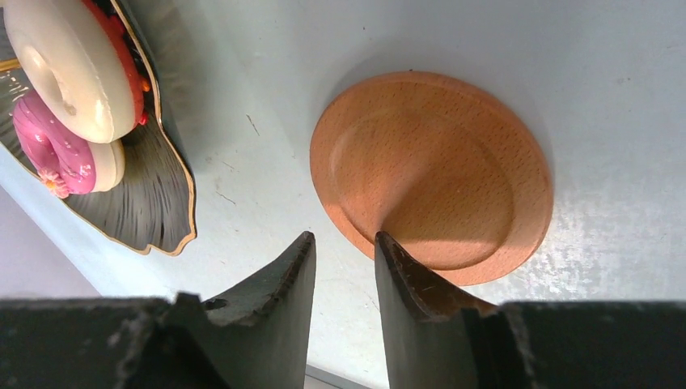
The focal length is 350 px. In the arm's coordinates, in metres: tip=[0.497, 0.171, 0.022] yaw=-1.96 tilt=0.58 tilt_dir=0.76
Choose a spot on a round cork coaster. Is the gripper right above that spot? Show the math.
Round cork coaster: pixel (429, 168)
Where the gripper would land: (353, 226)
Offset right in the picture ≈ 0.030 m
Offset up in the picture ≈ 0.040 m
Picture right, in the arm's axes = (cos(yaw), sin(yaw)) = (cos(-1.96), sin(-1.96)) = (-0.379, -0.925)
Picture up, in the arm's axes = (-sin(yaw), cos(yaw)) = (0.925, -0.379)
Move = offset right × picture right + offset up × picture up = 0.030 × (-0.379, -0.925) + 0.040 × (0.925, -0.379) = (0.026, -0.043) m
Goal = tip + move = (0.497, 0.171) + (0.026, -0.043) = (0.523, 0.128) m
Distance to move = √(0.026² + (-0.043)²) = 0.050 m
Lined up (within 0.02 m)? 0.050 ≥ 0.02, so no
